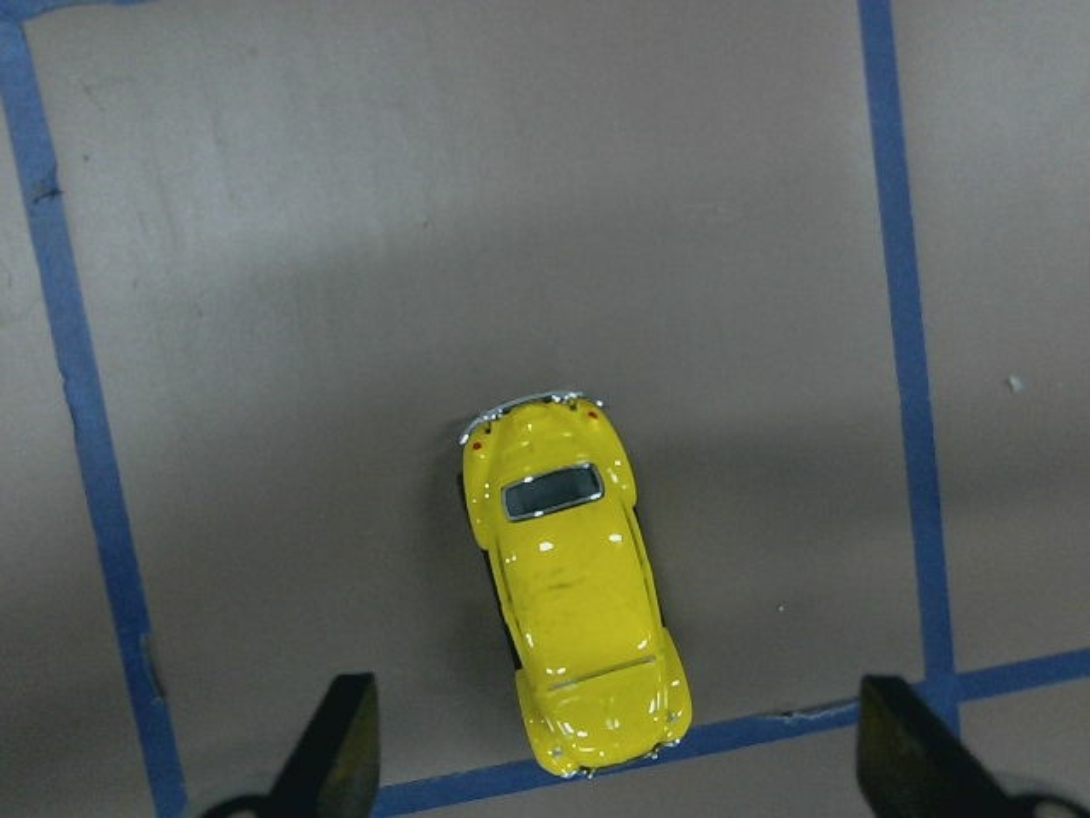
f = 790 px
Width-wise, the car located at (573,580) comes in at 4.1 cm.
Based on the photo, the length of the car located at (573,580) is estimated at 10.0 cm.
Measured from the camera, the car located at (573,580) is 20.1 cm away.
